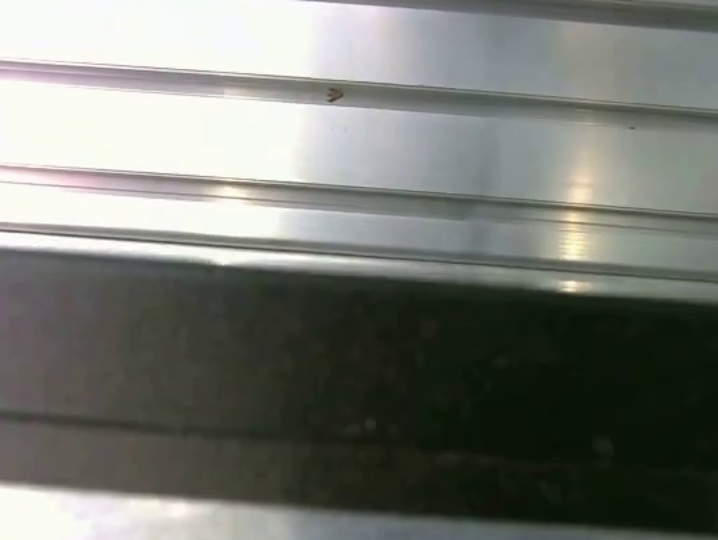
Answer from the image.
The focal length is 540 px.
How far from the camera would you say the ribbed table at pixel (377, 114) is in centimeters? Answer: Maybe 20.6 cm.
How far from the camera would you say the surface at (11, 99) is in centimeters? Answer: Maybe 20.8 cm.
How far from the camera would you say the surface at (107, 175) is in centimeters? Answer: Maybe 20.7 cm.
